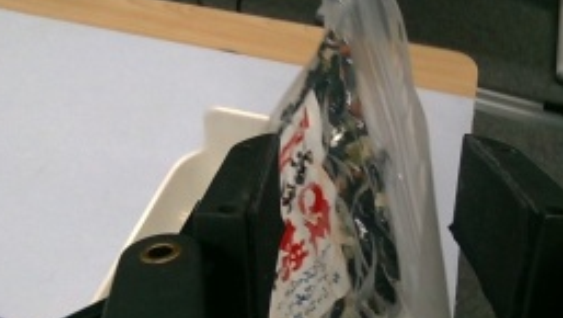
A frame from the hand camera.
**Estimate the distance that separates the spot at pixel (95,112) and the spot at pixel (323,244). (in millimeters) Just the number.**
308

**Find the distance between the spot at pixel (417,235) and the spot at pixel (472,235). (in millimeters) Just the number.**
45

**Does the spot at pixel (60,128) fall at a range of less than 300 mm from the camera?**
No

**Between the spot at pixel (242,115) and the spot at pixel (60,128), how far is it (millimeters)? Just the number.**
206

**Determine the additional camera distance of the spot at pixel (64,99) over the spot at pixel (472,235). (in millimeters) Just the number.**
348

